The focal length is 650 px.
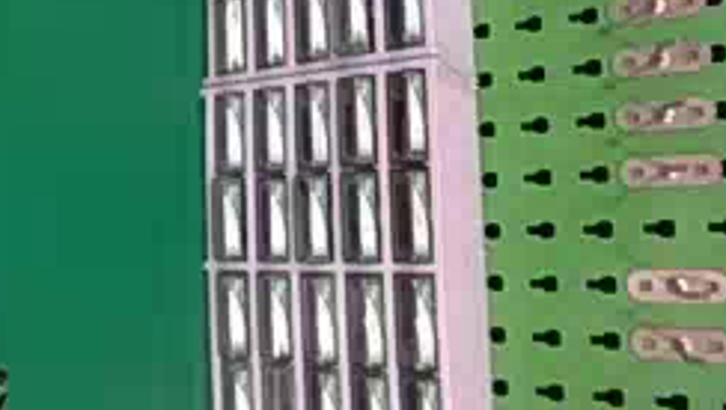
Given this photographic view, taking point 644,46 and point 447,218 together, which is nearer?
point 447,218

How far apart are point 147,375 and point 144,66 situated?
9.92 inches

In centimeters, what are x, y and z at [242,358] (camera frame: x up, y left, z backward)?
(-13.3, 10.7, -56.7)

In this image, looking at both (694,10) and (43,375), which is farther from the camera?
(694,10)

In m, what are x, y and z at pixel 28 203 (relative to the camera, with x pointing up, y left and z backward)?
(0.001, 0.226, -0.416)

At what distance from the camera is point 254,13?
1.853 ft

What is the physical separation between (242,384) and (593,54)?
437mm

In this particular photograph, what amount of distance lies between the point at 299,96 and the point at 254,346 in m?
0.219

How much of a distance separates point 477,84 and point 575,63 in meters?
0.093

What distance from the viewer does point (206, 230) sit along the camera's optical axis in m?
0.582

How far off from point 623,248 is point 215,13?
1.401ft

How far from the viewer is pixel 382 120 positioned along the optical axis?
1.691 feet

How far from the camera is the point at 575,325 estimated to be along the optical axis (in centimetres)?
61.0

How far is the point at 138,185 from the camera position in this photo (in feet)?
1.672

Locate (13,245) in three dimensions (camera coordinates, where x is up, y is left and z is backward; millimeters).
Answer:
(-27, 229, -405)

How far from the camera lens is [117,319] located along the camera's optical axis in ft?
1.589

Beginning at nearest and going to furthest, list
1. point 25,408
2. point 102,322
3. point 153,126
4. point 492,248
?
1. point 25,408
2. point 102,322
3. point 153,126
4. point 492,248

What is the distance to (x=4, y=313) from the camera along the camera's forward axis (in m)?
0.398

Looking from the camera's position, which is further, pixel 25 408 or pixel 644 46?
pixel 644 46

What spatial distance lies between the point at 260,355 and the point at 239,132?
0.196 m

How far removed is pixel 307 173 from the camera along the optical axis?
0.543m

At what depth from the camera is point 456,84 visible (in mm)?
577

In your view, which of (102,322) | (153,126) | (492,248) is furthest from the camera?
(492,248)
